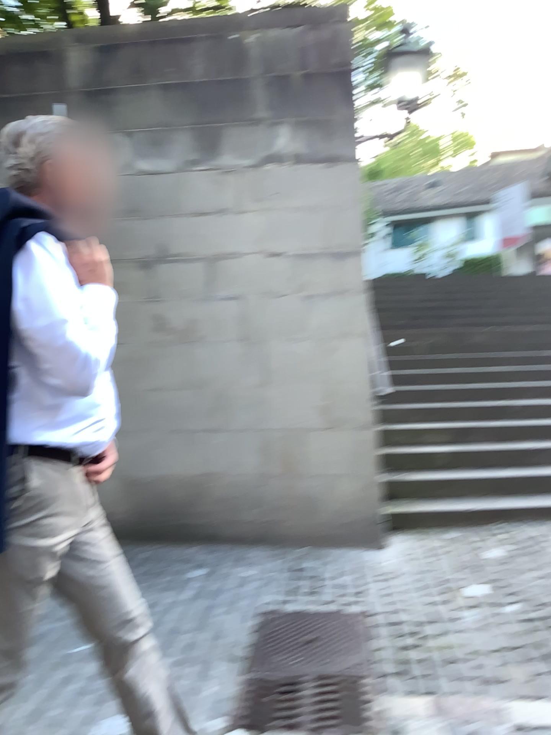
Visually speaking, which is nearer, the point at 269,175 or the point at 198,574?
the point at 198,574

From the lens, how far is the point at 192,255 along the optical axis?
13.3ft

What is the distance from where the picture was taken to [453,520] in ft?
13.9

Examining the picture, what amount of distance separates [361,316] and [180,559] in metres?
1.86

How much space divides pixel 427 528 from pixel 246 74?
3261 mm

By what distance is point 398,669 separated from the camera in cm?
243

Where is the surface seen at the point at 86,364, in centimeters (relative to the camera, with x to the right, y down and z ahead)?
(-41, 1, 134)

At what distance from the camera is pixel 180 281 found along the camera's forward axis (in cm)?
405

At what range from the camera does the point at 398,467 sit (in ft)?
15.8

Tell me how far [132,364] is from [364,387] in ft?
5.09

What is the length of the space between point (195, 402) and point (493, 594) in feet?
6.86

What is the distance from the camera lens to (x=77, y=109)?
416cm

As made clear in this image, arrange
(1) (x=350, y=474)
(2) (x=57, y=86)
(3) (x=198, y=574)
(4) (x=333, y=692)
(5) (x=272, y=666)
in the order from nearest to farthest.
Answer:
(4) (x=333, y=692), (5) (x=272, y=666), (3) (x=198, y=574), (1) (x=350, y=474), (2) (x=57, y=86)

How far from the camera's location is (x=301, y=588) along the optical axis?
322 cm

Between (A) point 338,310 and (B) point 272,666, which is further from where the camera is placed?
(A) point 338,310

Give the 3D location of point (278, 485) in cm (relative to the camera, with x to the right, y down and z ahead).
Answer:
(3, 81, 394)

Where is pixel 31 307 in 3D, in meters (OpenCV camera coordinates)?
(-0.49, -0.11, 1.24)

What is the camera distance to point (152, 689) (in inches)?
63.7

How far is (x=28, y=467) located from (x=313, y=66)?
3.49 m

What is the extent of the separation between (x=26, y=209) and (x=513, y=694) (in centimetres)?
232

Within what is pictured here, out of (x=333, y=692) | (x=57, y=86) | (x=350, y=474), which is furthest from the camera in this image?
(x=57, y=86)

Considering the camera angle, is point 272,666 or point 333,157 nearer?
point 272,666

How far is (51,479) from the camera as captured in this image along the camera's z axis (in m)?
1.37
